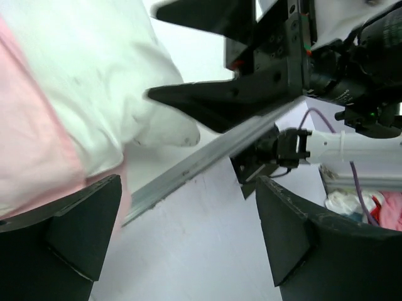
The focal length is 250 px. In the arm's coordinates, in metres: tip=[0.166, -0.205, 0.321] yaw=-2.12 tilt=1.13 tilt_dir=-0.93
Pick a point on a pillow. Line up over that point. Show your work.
Pillow: pixel (107, 75)
Spot straight below the gripper: (76, 180)
Offset right in the image ≈ -0.016 m (as if seen from straight overhead; perspective puts the point's pixel right of the landing spot)
Offset up in the image ≈ 0.104 m
Image right, in the arm's axes = (cos(yaw), sin(yaw)) = (cos(-2.12), sin(-2.12)) = (-0.522, -0.853)
Image up, in the arm's axes = (-sin(yaw), cos(yaw)) = (0.853, -0.522)
Move = offset right · image right + offset up · image up = -0.016 · (-0.522, -0.853) + 0.104 · (0.853, -0.522) = (0.097, -0.041) m
Target = tip + move = (0.166, -0.205) + (0.097, -0.041) = (0.263, -0.246) m
Length of the move = √(0.097² + (-0.041)²) = 0.105 m
Already lined up (within 0.02 m)? 0.105 ≥ 0.02, so no
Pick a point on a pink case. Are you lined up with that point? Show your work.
Pink case: pixel (31, 157)
Spot straight below the gripper: (76, 180)
Offset right in the image ≈ -0.072 m
Offset up in the image ≈ 0.020 m
Image right, in the arm's axes = (cos(yaw), sin(yaw)) = (cos(-2.12), sin(-2.12)) = (-0.522, -0.853)
Image up, in the arm's axes = (-sin(yaw), cos(yaw)) = (0.853, -0.522)
Move = offset right · image right + offset up · image up = -0.072 · (-0.522, -0.853) + 0.020 · (0.853, -0.522) = (0.055, 0.051) m
Target = tip + move = (0.166, -0.205) + (0.055, 0.051) = (0.221, -0.154) m
Length of the move = √(0.055² + 0.051²) = 0.075 m
Lined up (within 0.02 m)? 0.075 ≥ 0.02, so no
